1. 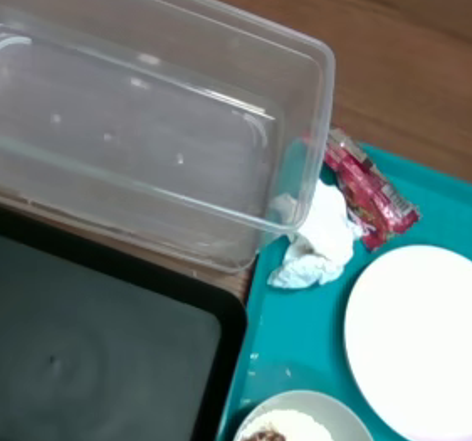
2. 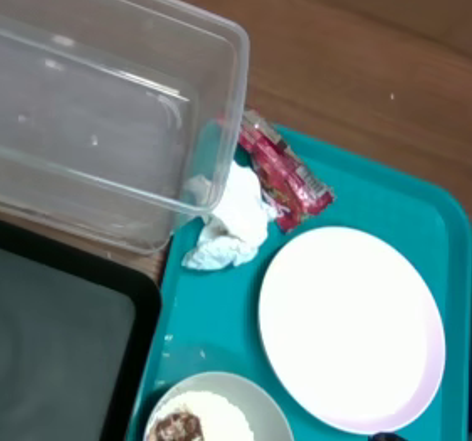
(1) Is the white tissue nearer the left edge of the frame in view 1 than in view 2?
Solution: no
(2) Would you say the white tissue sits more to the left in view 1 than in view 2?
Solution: no
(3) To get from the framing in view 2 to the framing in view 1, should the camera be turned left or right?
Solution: left
